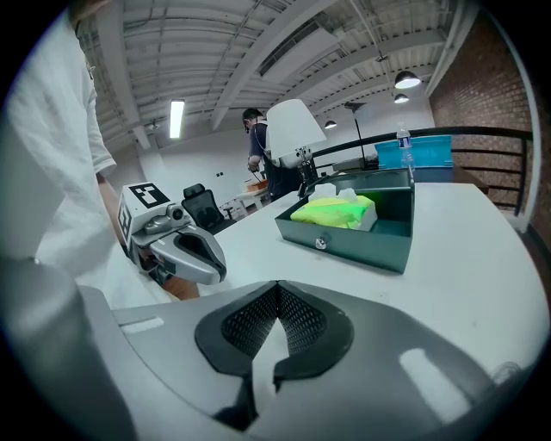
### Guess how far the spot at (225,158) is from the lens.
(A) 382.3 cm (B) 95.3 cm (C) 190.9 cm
(A) 382.3 cm

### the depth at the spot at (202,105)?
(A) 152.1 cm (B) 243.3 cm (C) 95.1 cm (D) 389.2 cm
(B) 243.3 cm

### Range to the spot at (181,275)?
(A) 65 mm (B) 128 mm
(B) 128 mm

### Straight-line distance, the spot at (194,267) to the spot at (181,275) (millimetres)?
24 mm

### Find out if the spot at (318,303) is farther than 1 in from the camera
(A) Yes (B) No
(A) Yes

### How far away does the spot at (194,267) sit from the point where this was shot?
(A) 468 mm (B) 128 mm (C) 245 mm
(B) 128 mm

